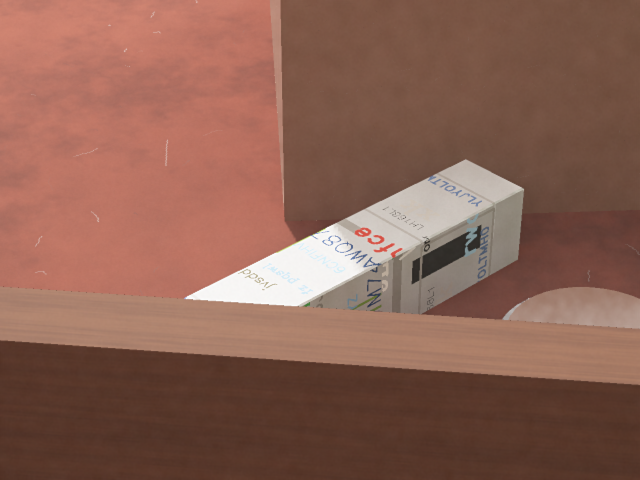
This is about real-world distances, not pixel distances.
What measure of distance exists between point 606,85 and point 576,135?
0.103ft

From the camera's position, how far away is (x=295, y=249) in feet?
2.242

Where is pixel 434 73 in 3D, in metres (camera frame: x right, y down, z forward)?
(0.058, -0.084, 0.742)

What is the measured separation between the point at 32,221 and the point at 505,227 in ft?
0.827

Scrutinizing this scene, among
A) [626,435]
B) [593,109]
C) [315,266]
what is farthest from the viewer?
[593,109]

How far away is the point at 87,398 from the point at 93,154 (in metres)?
0.529

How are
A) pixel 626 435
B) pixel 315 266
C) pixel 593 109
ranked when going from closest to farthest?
pixel 626 435 → pixel 315 266 → pixel 593 109

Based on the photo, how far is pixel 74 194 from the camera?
0.809 metres

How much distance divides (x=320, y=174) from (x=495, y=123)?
0.095 meters

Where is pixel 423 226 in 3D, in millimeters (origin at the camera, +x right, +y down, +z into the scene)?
(49, -6, 700)

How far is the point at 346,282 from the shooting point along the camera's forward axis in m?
0.662

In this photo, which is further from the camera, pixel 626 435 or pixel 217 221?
pixel 217 221

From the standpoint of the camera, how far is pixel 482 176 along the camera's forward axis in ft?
2.423

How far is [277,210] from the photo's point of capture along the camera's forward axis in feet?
2.606

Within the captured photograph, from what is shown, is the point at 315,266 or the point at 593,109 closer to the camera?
the point at 315,266

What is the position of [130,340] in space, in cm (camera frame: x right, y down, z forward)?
(-4.2, 2.2, 32.3)

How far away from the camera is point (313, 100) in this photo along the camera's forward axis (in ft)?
2.449

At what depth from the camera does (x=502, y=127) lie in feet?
2.498

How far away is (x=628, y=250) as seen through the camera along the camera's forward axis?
76.1 centimetres

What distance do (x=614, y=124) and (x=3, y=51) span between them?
41.4 cm

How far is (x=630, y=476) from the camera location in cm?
32.3

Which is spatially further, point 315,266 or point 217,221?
point 217,221

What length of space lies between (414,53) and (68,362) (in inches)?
17.35
